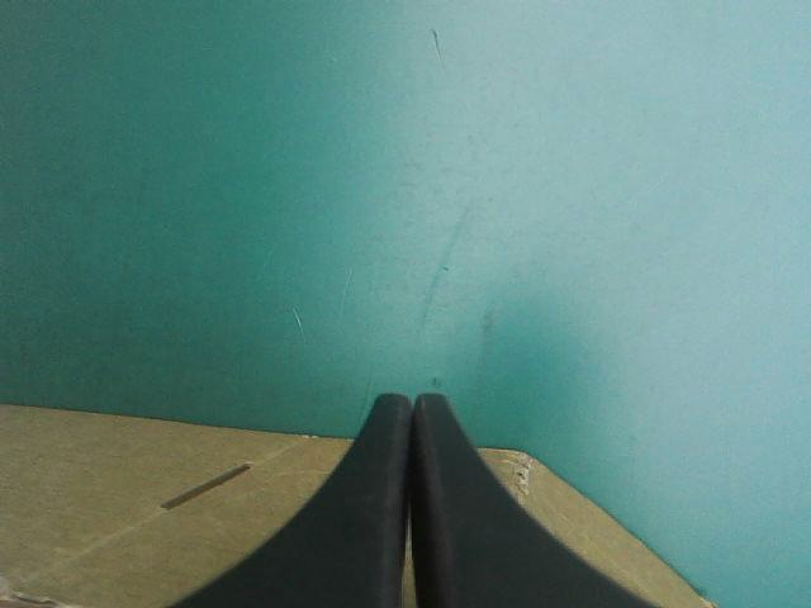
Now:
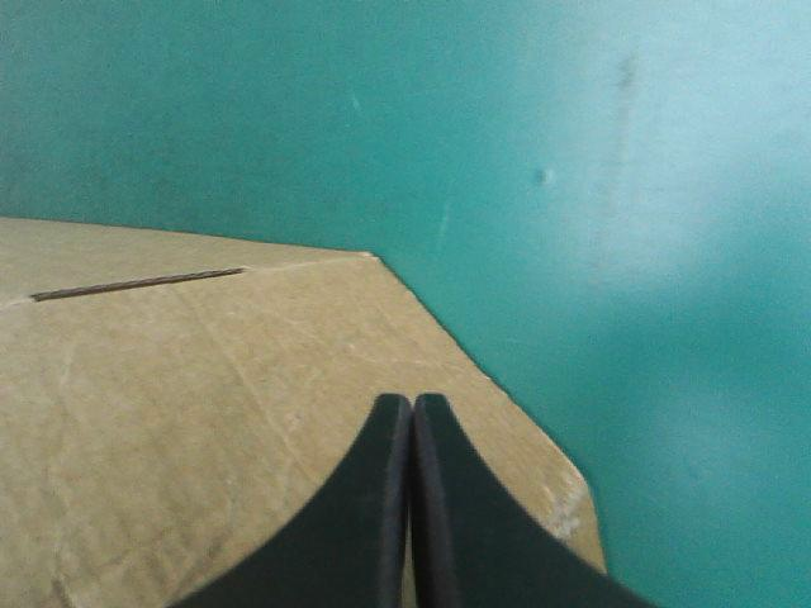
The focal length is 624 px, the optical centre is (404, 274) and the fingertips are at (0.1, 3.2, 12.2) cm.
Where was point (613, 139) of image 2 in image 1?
[482, 361]
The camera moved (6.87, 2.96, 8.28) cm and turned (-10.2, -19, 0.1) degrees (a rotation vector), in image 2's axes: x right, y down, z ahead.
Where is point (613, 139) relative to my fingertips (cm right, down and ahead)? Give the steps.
Same point in image 1: (482, 361)
Lens distortion: small
Without the rotation = (482, 361) rotated by (10.2, 19, -0.1) degrees = (709, 251)
Disparity in y = 251 - 139 = 112 px
Pixels from centre = 251 - 274 = -23 px
Depth = (focal length * move down - pixels from centre * move ahead) / disparity = (624 * 2.96 - (-23) * 8.28) / 112 = (1847.04 - (-190.44)) / 112 = 2037.48 / 112 = 18.2 cm
Right of the camera = (x - centre x) * depth / focal length = (613 - 404) * 18.2 / 624 = 6.1 cm
Down from the camera = (y - centre y) * depth / focal length = (139 - 274) * 18.2 / 624 = -3.9 cm
Offset = (right, down, depth) - fingertips = (6.1, -3.9, 18.2) - (0.1, 3.2, 12.2) = (6.0, -7.1, 6.0) cm
Between the fingers? no
